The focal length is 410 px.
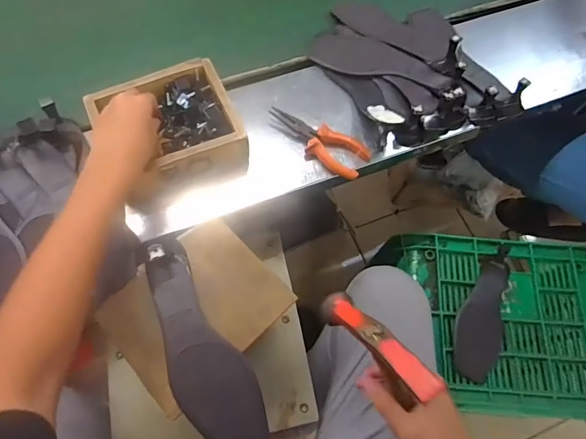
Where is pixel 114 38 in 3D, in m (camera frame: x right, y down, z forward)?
(-0.310, -0.315, 0.696)

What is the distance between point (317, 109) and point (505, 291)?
0.49 metres

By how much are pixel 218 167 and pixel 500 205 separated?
91.6 centimetres

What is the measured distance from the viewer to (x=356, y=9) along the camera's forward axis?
2.262 ft

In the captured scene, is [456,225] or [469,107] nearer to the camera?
[469,107]

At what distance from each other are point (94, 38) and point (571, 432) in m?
1.66

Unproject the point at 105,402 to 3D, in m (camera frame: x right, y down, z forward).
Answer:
(-0.259, 0.252, 0.550)

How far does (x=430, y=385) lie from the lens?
0.32 meters

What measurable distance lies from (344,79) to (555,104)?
14.21 inches

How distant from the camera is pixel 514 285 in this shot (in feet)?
2.56

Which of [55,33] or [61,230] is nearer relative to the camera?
[61,230]

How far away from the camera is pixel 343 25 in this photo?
0.69 m

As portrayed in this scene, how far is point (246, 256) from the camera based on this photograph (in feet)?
1.64

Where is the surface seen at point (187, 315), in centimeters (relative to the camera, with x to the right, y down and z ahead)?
(-12.0, 10.9, 45.8)

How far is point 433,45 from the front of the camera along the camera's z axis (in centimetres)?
64.6

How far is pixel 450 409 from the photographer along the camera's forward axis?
1.307 feet

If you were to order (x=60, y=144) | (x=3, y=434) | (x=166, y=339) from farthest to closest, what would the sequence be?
(x=60, y=144)
(x=166, y=339)
(x=3, y=434)

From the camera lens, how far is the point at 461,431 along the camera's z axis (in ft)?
1.30

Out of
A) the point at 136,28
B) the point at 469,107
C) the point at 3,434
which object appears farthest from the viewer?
the point at 136,28

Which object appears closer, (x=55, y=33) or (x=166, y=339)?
(x=166, y=339)

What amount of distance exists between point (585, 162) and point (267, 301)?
660 millimetres

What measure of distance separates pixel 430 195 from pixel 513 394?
2.456 ft

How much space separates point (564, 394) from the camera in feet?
2.33
